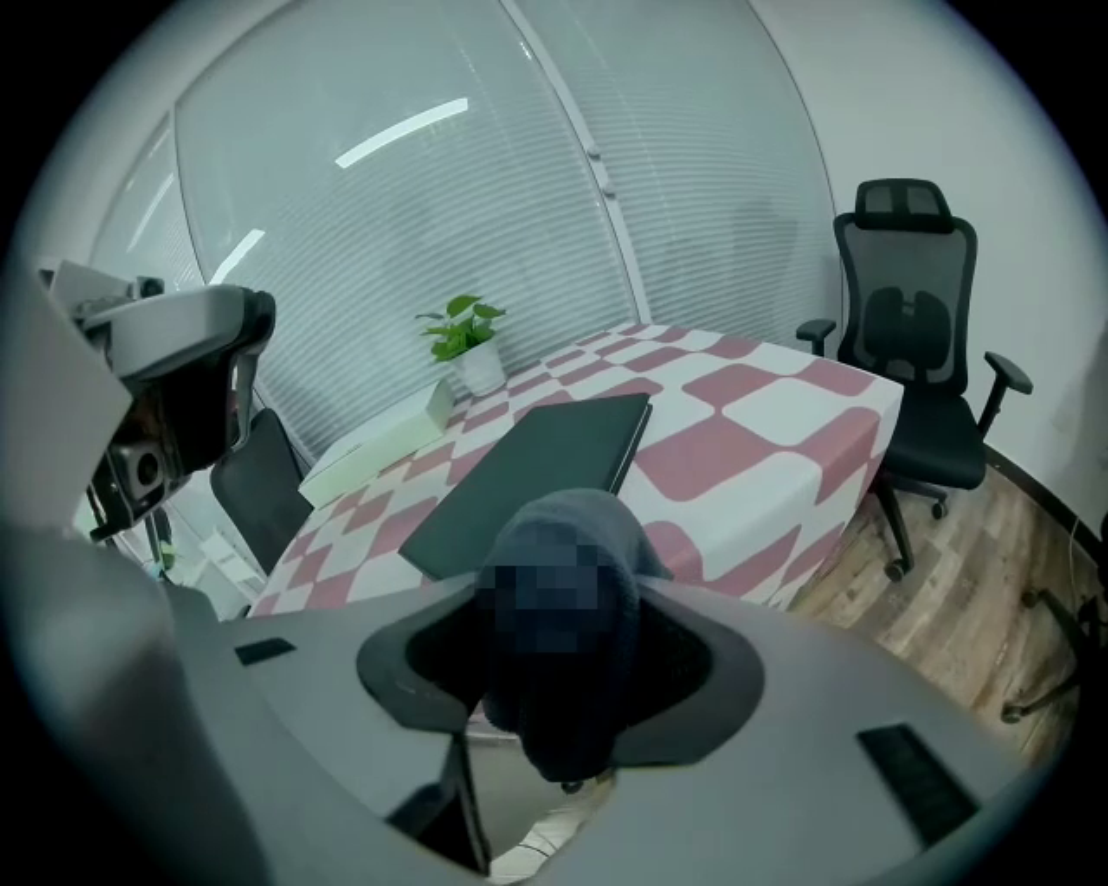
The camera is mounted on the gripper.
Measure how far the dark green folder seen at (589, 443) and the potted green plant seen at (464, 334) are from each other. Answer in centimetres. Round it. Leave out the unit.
40
